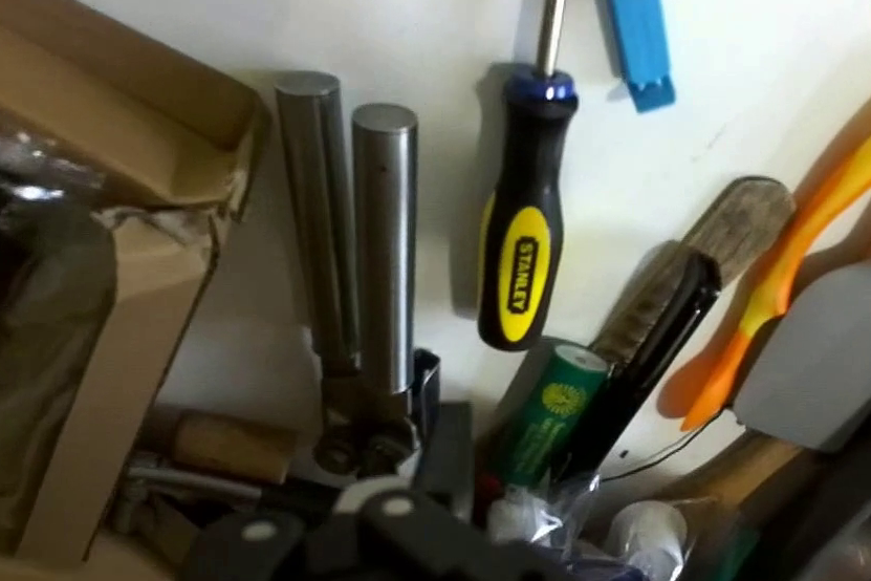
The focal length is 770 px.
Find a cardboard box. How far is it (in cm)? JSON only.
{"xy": [159, 128], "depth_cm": 22.5}
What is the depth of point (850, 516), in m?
0.30
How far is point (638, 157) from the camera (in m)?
0.25
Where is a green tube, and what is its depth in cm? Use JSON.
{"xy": [551, 411], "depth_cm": 29.6}
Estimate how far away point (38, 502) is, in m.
0.25
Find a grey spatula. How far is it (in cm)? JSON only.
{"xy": [829, 360], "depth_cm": 28.7}
